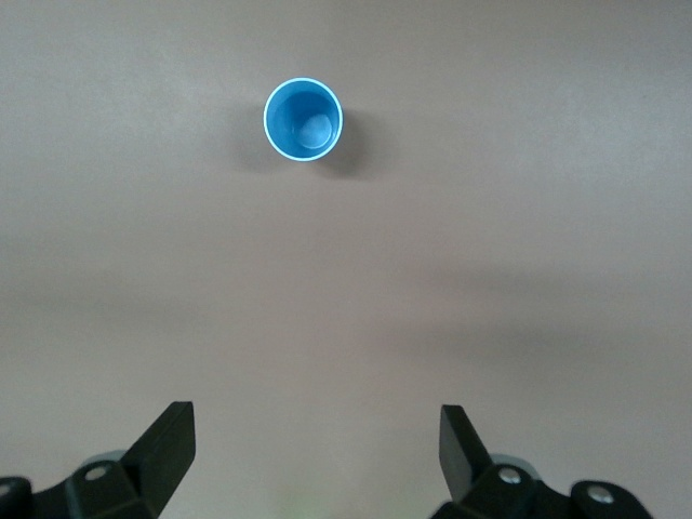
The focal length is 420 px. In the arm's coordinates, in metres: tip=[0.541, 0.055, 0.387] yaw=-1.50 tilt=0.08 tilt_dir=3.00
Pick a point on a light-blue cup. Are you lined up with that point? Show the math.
Light-blue cup: at (304, 116)
Going straight down, the gripper lands at: (342, 250)
Offset right in the image ≈ -0.042 m
Offset up in the image ≈ 0.166 m
Image right, in the arm's axes = (cos(yaw), sin(yaw)) = (cos(-1.50), sin(-1.50)) = (0.071, -0.997)
Image up, in the arm's axes = (-sin(yaw), cos(yaw)) = (0.997, 0.071)
Move = offset right × image right + offset up × image up = -0.042 × (0.071, -0.997) + 0.166 × (0.997, 0.071) = (0.163, 0.054) m
New position = tip + move = (0.541, 0.055) + (0.163, 0.054) = (0.704, 0.109) m
Length of the move = √(0.163² + 0.054²) = 0.172 m
Lined up (within 0.02 m)? 0.172 ≥ 0.02, so no
